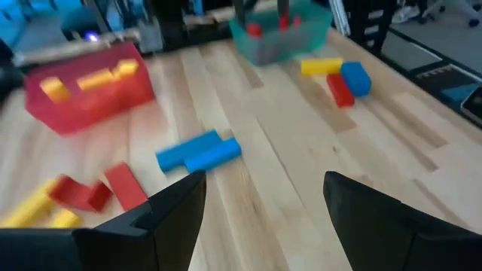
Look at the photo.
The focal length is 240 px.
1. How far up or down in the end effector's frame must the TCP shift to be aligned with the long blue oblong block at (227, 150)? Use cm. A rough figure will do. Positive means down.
+7
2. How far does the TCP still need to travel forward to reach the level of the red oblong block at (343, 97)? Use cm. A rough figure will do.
28
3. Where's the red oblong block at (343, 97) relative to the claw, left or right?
right
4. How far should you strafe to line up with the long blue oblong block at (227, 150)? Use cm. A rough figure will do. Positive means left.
+3
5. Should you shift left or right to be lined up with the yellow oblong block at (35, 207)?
left
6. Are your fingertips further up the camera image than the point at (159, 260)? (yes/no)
yes
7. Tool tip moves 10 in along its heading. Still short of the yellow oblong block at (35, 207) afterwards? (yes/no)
no
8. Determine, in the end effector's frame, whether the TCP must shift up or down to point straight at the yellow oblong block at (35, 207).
down
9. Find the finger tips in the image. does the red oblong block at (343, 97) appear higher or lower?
higher
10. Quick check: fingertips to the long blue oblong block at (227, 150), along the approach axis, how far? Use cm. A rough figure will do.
21
